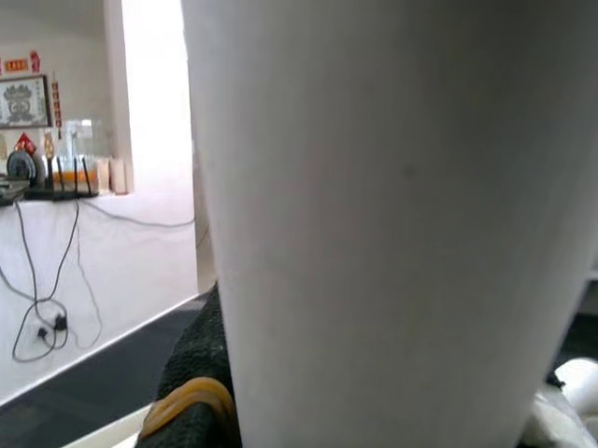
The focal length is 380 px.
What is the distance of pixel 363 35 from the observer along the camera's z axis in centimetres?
3.9

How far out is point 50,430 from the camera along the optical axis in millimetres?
394

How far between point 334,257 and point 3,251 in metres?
1.64

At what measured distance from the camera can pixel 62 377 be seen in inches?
19.22

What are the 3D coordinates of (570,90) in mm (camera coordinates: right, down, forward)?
(29, -14, 40)

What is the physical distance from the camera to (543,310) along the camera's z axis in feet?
0.17

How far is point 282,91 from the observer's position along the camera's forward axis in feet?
0.14

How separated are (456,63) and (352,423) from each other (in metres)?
0.05

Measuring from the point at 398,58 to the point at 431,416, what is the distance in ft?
0.17

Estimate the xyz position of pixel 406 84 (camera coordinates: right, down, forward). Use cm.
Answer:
(1.1, -1.4, 4.0)

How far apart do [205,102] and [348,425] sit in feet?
0.17

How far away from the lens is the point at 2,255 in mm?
1309

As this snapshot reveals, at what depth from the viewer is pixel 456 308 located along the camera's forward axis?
4.9 centimetres

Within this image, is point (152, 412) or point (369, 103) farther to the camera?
point (152, 412)

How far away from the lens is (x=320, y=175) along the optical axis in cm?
4.6

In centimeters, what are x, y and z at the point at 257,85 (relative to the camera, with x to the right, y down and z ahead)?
(-0.5, -1.6, 4.5)

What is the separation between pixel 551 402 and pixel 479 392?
0.70 inches

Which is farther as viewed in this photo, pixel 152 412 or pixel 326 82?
pixel 152 412

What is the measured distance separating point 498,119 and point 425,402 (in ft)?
0.14

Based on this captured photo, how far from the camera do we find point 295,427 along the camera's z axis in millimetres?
61

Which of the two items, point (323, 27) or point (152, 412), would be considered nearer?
point (323, 27)
